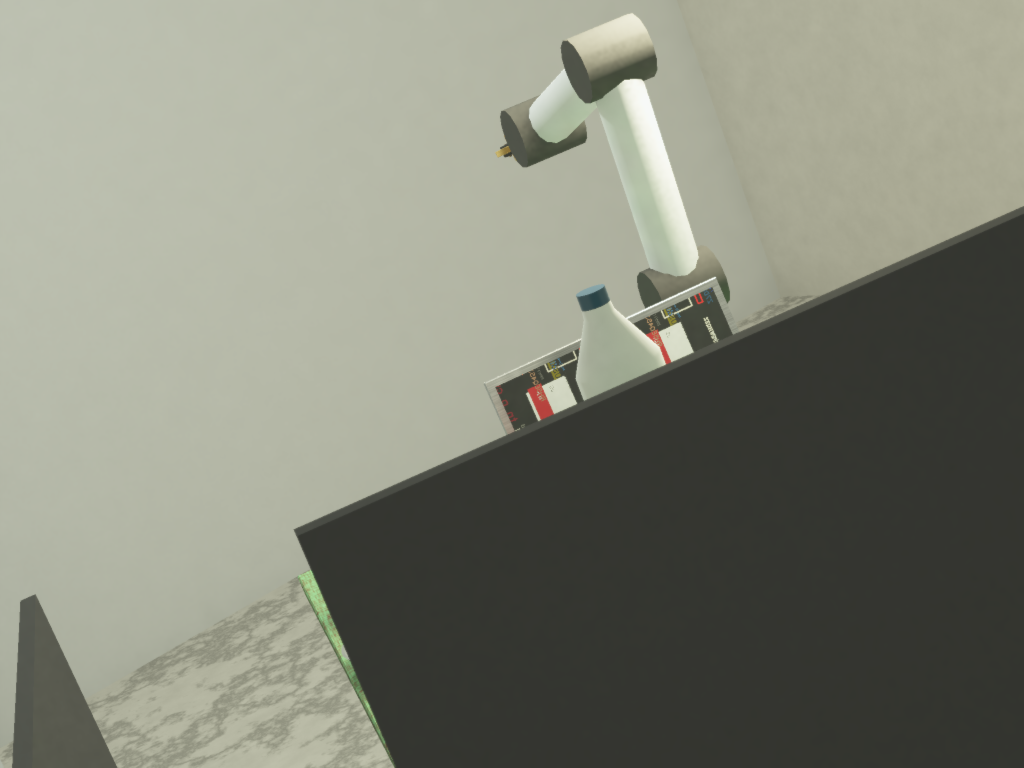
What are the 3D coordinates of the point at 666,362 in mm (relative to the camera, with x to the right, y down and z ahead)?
(180, -25, 2152)

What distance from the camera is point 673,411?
51.78 inches

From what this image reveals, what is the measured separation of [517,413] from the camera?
2105 millimetres

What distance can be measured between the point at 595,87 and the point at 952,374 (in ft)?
2.933

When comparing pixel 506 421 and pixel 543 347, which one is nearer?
pixel 506 421

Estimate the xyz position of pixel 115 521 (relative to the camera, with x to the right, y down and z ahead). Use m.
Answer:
(-1.004, 0.348, 4.664)

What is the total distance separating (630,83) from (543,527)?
99.2 centimetres

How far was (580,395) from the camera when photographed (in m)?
2.125

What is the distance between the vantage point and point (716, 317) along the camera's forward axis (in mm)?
2169

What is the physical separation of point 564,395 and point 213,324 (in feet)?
9.244

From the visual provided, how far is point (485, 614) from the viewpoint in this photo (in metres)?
1.304

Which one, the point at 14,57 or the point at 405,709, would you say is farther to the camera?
the point at 14,57

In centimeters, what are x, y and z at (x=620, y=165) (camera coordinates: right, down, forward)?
(13.1, -26.3, 222.1)

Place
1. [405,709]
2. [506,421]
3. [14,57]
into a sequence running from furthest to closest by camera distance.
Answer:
1. [14,57]
2. [506,421]
3. [405,709]

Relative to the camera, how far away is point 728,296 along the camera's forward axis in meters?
2.279

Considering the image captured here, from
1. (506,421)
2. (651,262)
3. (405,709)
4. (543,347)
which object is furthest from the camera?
(543,347)

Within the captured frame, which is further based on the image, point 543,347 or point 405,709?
point 543,347

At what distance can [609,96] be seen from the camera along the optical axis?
218.1 centimetres

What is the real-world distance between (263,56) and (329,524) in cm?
377.4

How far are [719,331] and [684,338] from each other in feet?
0.146

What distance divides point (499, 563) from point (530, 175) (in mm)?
4099

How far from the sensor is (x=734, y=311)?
18.854 feet

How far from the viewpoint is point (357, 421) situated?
503.5cm
